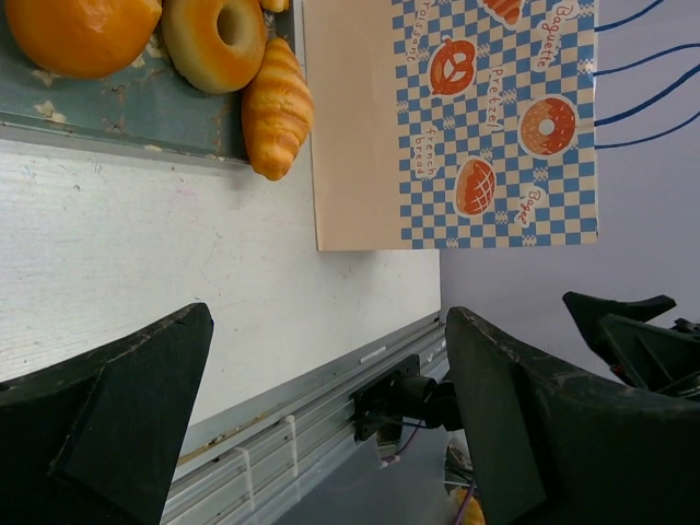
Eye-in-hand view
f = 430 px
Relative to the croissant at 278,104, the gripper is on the right.
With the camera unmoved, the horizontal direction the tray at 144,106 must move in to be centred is right.
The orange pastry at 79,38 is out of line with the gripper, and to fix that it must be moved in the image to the right.
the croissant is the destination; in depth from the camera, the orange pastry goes farther
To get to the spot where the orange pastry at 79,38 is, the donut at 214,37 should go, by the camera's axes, 5 centimeters left, 5 centimeters down and 9 centimeters back.
